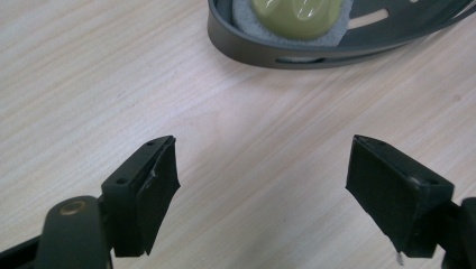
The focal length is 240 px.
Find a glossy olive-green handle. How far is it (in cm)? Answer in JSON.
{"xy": [298, 19], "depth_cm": 14.2}
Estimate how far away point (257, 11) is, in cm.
15.0
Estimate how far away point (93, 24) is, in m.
0.165
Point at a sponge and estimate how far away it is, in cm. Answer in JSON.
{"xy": [247, 22], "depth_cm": 15.3}
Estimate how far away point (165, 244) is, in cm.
16.8
